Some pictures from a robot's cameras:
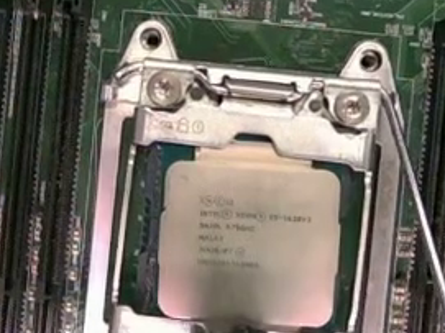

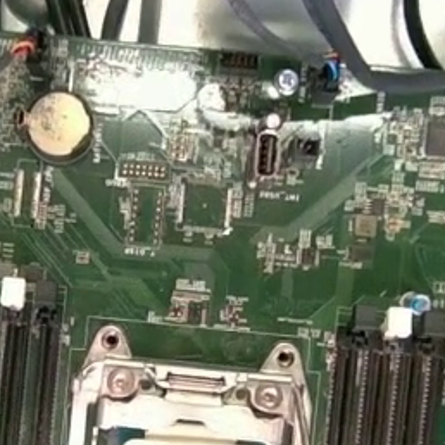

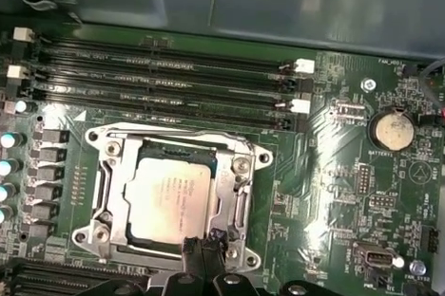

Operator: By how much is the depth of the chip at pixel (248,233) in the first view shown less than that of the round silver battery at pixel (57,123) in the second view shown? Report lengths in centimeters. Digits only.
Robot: 5.7
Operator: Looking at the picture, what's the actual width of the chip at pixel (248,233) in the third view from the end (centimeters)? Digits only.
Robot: 4.4
